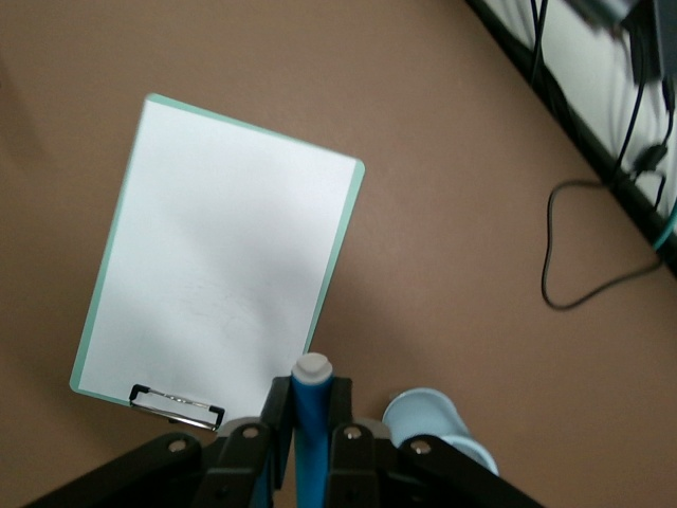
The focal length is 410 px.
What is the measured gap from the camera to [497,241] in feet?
1.38

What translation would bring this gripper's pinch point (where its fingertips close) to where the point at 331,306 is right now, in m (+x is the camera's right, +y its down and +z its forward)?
(0.001, -0.008, 0.255)

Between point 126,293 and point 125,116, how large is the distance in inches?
6.84

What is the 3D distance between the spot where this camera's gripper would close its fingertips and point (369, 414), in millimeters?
289

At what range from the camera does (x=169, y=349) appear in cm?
41.3

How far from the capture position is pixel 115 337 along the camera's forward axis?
0.41m

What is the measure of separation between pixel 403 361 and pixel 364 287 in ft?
0.29

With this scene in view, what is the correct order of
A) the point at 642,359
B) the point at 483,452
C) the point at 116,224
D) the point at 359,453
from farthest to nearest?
the point at 642,359, the point at 116,224, the point at 483,452, the point at 359,453

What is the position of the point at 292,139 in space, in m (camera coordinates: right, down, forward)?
(-0.048, -0.115, 0.403)

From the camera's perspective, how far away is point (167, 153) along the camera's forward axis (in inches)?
15.69

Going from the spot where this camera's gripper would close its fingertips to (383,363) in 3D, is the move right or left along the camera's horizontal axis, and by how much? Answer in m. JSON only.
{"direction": "right", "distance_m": 0.055}

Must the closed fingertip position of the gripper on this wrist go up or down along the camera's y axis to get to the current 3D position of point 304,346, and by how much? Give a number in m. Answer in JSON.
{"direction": "down", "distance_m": 0.033}

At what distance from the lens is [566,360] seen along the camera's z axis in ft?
1.42

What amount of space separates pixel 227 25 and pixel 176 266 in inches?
9.42

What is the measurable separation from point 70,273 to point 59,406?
0.458 feet

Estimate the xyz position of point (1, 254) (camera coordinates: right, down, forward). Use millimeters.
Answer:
(-337, -1, 402)

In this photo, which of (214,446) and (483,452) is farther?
(483,452)

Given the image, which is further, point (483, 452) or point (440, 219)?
point (440, 219)

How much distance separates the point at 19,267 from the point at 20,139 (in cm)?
12.5

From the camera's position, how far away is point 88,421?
42.0 centimetres

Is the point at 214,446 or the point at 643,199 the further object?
the point at 643,199

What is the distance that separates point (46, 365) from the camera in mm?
413

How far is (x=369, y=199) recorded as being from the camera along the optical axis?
1.349 ft

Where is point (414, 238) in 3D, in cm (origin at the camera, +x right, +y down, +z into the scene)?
(7.4, -1.8, 41.6)

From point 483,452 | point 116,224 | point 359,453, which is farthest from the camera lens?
point 116,224

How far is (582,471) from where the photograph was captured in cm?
44.3

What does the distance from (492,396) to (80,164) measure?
481 millimetres
